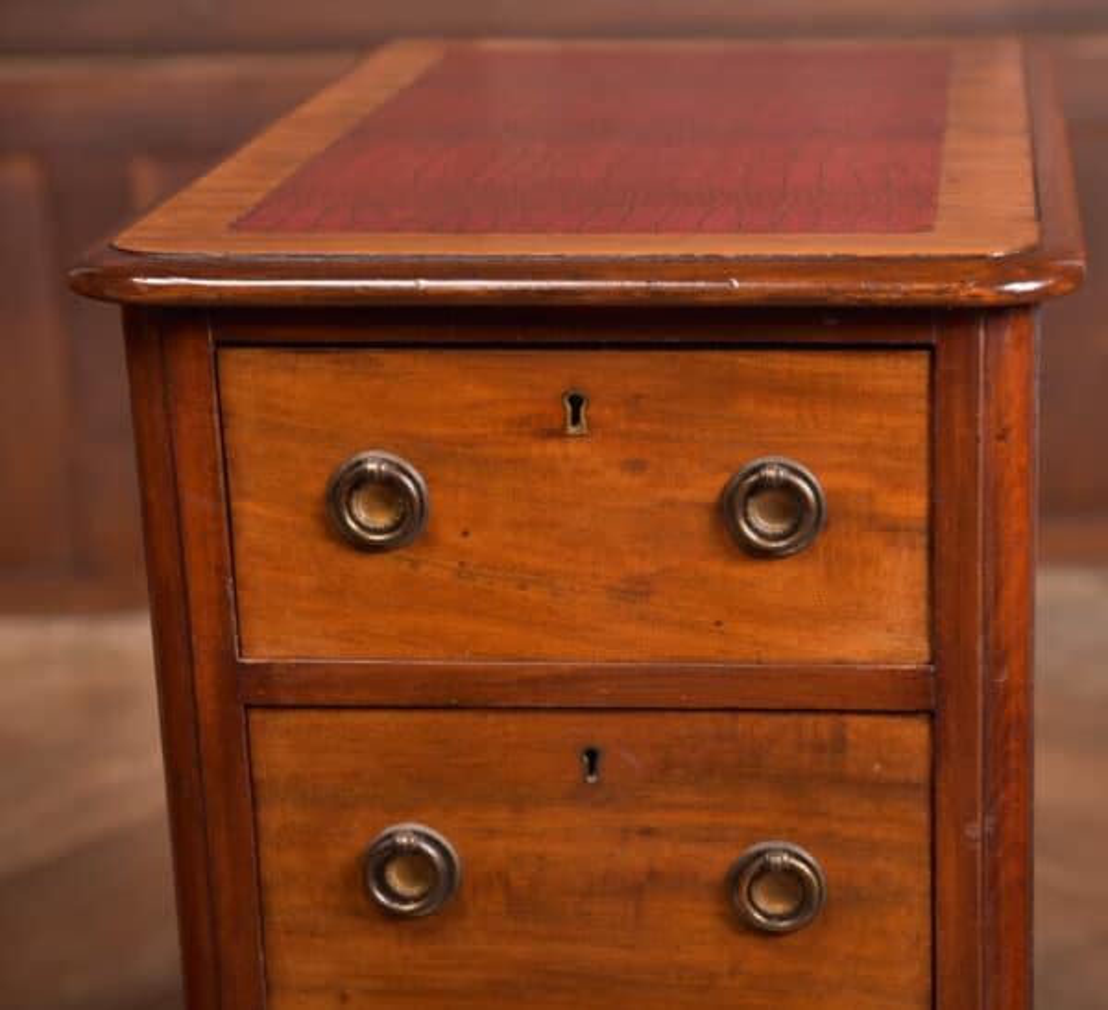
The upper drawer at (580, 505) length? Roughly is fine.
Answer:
About 0.3 m.
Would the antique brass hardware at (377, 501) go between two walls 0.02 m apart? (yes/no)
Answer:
No.
